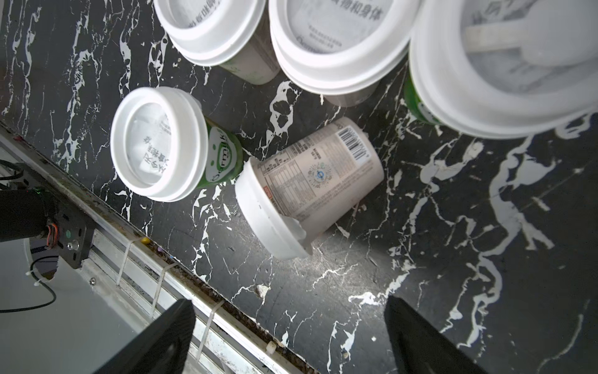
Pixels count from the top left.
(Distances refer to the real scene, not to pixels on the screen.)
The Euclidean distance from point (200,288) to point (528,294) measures 0.27 m.
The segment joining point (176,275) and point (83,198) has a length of 0.18 m.
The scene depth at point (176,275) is 0.24 m.
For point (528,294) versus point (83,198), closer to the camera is point (528,294).
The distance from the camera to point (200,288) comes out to 0.24 m.
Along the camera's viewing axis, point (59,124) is 0.30 m out.
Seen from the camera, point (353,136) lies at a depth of 0.13 m.
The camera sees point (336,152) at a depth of 0.12 m.
